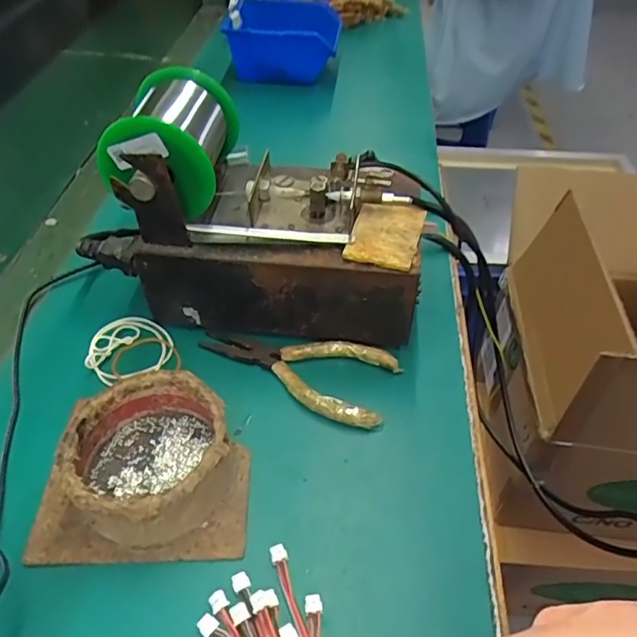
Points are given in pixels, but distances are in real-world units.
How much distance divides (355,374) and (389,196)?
11.8cm

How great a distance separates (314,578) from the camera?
26.9 cm

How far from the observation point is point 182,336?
37.5 cm

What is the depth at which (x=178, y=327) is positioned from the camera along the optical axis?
381 millimetres

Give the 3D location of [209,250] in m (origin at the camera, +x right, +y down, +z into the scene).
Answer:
(-0.067, -0.042, 0.338)

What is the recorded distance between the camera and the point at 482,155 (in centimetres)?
122.6

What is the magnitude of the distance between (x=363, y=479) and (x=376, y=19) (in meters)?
0.690

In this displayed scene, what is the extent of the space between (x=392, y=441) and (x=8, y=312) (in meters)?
0.287

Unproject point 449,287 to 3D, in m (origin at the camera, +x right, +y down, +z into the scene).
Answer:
(0.101, -0.024, 0.420)

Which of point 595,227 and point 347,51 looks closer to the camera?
point 347,51

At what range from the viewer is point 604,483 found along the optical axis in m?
0.698

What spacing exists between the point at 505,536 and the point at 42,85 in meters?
0.888

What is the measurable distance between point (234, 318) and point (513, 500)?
1.975ft

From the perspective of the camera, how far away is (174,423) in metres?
0.327

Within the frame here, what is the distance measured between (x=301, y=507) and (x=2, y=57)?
109.7cm

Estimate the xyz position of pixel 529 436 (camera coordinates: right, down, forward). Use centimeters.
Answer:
(27.1, 15.2, 70.2)

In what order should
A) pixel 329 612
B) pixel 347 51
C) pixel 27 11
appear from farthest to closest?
pixel 27 11 > pixel 347 51 > pixel 329 612

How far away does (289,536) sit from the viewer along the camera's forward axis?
283 mm

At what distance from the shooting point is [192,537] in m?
0.280

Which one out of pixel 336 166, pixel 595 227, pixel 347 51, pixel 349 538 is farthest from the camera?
pixel 595 227

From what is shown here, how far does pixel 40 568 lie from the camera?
27.2 cm

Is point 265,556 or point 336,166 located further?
point 336,166

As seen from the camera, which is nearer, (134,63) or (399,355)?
(399,355)
